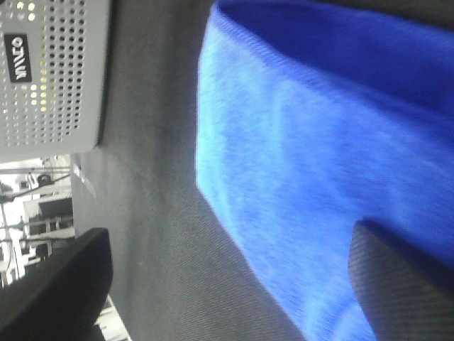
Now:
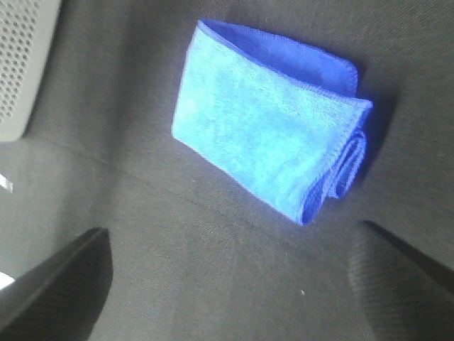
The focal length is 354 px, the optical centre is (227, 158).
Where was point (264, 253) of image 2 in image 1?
out of view
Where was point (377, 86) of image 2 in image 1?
out of view
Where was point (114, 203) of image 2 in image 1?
[165, 240]
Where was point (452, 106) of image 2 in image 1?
out of view
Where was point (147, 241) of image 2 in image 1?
[194, 298]
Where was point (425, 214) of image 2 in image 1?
out of view
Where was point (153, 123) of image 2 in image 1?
[195, 151]
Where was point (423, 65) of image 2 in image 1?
out of view
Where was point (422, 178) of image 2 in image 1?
out of view
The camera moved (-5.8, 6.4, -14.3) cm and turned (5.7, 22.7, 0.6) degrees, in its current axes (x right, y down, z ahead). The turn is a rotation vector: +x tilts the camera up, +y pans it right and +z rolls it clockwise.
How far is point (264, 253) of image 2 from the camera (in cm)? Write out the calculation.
Match in image 1: out of view, so can't triangulate
Estimated depth ≈ 34.2 cm
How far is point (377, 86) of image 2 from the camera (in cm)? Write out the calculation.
Match in image 1: out of view, so can't triangulate
Estimated depth ≈ 28.4 cm
